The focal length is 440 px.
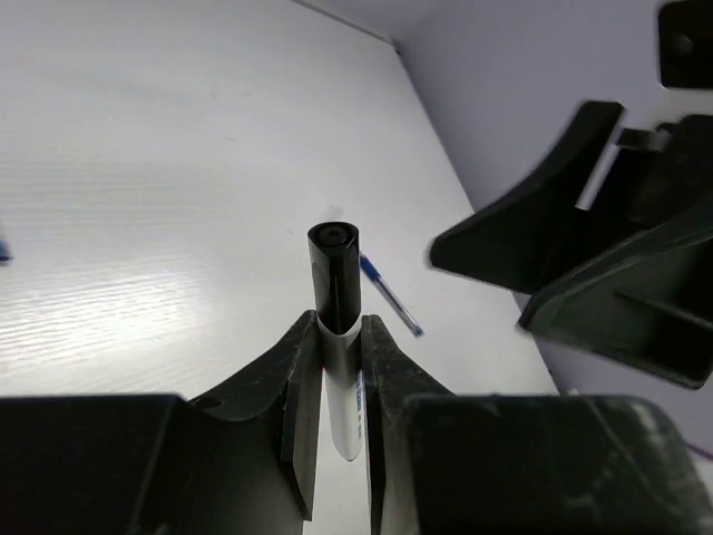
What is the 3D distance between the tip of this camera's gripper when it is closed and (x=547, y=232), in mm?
119

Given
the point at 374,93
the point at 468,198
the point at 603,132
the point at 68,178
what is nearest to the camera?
the point at 603,132

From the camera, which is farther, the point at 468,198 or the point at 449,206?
the point at 468,198

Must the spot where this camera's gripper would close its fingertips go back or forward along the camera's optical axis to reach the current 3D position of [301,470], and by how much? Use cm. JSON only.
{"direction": "back", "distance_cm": 6.7}

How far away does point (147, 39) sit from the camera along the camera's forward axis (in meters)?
0.395

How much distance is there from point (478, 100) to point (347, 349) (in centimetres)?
77.1

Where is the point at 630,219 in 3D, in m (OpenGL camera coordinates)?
(0.120, 0.024, -0.191)

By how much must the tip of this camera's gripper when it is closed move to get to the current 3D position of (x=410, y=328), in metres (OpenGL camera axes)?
(0.063, -0.045, -0.345)

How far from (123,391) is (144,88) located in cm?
25.7

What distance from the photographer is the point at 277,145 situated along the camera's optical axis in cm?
46.3

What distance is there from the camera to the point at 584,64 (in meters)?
0.673

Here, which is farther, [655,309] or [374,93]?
[374,93]

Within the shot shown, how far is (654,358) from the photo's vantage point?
0.155m

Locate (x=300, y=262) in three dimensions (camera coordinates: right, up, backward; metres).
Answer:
(-0.057, 0.011, -0.417)

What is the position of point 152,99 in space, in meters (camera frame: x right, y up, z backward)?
(-0.179, 0.150, -0.372)

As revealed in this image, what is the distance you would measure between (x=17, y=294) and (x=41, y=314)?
0.017 meters

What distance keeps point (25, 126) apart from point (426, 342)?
0.413 metres

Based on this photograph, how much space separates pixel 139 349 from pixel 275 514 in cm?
24.9

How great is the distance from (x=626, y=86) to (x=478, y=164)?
253 millimetres

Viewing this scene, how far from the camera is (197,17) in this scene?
0.456 m

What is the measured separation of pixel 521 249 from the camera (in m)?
0.207

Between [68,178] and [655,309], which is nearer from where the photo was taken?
[655,309]

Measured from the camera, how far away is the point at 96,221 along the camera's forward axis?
29.7cm

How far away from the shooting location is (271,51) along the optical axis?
0.525 metres

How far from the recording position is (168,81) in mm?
393

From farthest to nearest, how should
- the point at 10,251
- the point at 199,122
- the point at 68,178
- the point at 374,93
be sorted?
the point at 374,93, the point at 199,122, the point at 68,178, the point at 10,251

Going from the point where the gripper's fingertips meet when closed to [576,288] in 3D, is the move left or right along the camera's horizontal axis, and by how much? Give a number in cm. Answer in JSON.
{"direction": "right", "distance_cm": 7.3}
